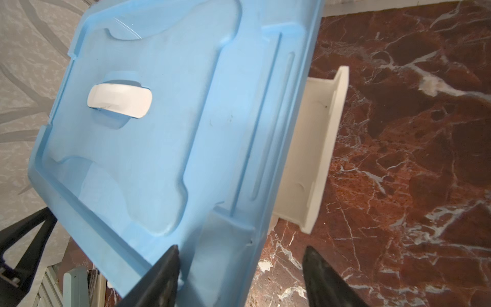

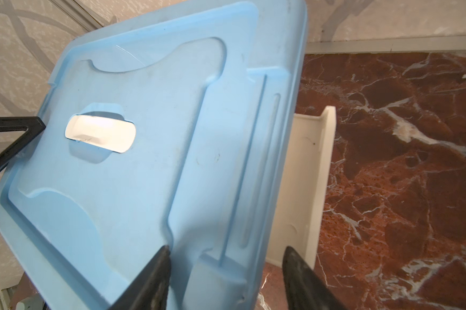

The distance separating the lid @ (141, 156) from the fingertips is 8 centimeters.
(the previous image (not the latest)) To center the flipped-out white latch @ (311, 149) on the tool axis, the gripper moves 5 centimeters right and 4 centimeters up.
